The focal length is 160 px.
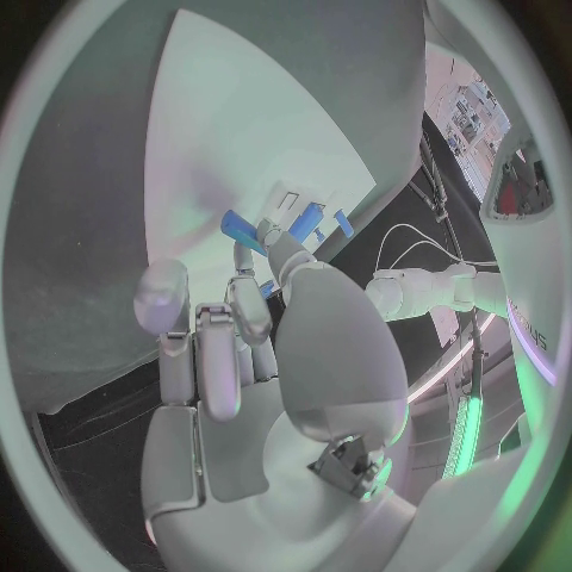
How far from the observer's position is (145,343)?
0.758 feet

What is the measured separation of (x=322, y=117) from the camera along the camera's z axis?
9.9 centimetres

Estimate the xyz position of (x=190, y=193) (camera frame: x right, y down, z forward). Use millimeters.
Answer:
(-61, -50, 93)

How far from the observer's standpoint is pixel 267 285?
372 millimetres

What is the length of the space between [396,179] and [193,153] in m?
0.505

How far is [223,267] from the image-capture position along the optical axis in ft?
0.654

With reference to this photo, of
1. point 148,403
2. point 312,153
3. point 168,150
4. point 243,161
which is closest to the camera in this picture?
point 168,150

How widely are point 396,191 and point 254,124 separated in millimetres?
641

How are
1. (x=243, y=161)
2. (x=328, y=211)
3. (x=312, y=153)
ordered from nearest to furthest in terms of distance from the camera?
(x=243, y=161) < (x=312, y=153) < (x=328, y=211)

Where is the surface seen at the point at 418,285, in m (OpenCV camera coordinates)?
(0.346, -0.001, 0.313)

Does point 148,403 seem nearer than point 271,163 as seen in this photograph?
No

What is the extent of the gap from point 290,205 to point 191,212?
0.095 metres

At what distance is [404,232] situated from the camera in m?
0.581

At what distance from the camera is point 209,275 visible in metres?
0.192

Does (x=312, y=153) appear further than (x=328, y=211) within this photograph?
No

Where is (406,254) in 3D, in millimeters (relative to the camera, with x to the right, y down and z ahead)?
(580, -115, 596)

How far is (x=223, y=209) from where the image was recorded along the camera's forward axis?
0.407ft

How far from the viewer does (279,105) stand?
0.077 metres

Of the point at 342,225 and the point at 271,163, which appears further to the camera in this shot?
the point at 342,225

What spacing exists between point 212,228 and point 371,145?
0.702 ft

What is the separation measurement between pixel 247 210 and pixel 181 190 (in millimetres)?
66

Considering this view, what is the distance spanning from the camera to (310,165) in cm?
14.0

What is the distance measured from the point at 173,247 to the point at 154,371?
0.798m
